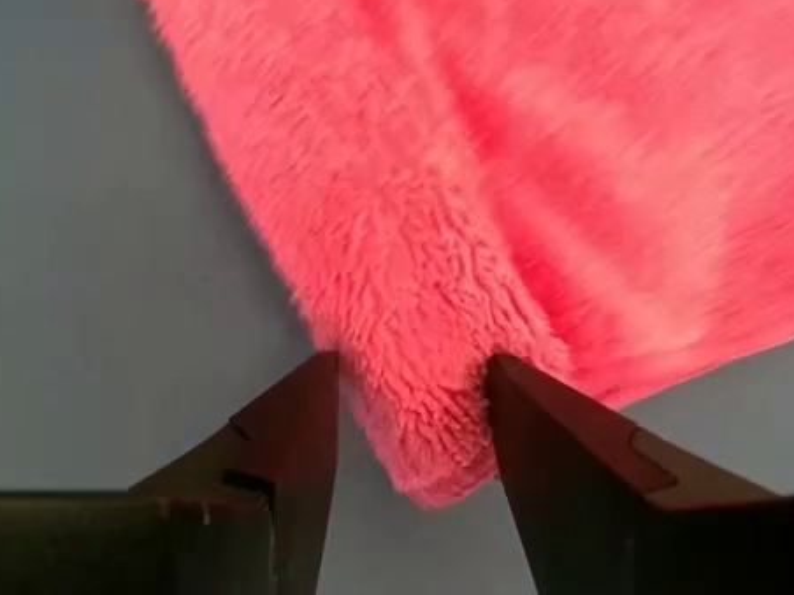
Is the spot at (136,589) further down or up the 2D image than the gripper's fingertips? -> down
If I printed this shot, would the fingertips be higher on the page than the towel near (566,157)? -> no
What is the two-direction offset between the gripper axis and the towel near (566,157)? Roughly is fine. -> 4 cm right; 4 cm up
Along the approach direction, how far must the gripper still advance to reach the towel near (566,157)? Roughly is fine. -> 3 cm
